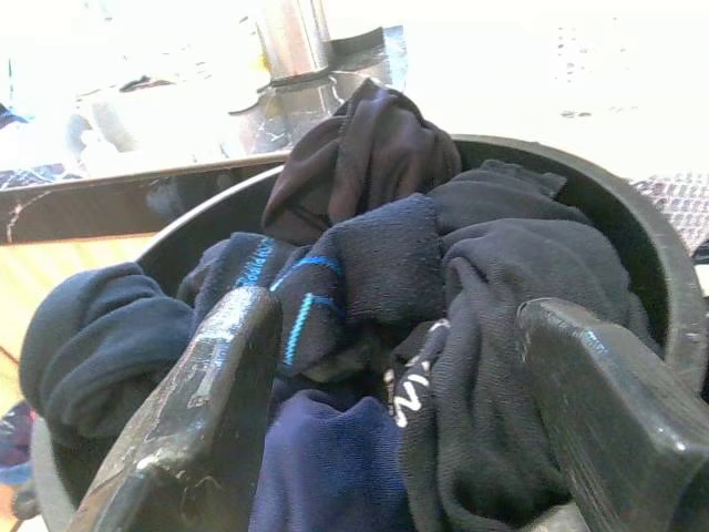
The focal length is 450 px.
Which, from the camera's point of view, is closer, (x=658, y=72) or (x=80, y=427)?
(x=80, y=427)

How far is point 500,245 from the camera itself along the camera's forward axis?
0.157 m

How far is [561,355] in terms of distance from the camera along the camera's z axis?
3.24 inches

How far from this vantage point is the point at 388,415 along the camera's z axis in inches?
5.40

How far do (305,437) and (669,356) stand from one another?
11.2cm

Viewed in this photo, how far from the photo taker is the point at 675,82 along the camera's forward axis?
0.821 feet

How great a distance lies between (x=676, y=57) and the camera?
24.2cm

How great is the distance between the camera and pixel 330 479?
117 mm

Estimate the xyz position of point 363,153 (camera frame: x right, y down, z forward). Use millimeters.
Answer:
(3, -61, 237)

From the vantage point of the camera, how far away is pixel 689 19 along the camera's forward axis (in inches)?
9.02

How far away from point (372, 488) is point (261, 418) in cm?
5.4

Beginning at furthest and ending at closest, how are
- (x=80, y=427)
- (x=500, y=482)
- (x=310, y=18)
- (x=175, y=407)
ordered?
1. (x=310, y=18)
2. (x=80, y=427)
3. (x=500, y=482)
4. (x=175, y=407)

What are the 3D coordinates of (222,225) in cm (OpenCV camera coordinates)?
(-10.0, -3.1, 32.6)

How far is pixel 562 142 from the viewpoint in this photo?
0.937 ft

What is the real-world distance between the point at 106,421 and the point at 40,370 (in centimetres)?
3.2

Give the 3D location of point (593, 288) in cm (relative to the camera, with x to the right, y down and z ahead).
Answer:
(7.3, 0.6, 13.9)

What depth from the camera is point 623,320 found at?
0.136 meters

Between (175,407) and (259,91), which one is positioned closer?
(175,407)

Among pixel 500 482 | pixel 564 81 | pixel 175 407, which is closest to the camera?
pixel 175 407

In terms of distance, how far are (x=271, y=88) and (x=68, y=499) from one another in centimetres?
79.8

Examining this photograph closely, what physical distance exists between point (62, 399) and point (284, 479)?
100 mm

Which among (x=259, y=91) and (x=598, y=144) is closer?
(x=598, y=144)

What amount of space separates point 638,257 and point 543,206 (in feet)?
0.148
